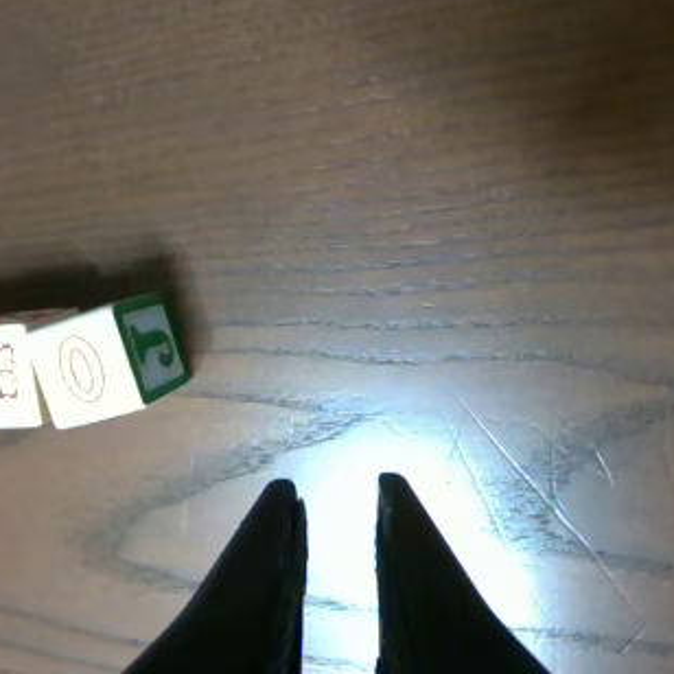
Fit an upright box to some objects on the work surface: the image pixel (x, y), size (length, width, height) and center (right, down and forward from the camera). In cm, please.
white toy block: [108, 362], [3.2, 3.0, 3.0], [-6.4, 0.5, 21.0] cm

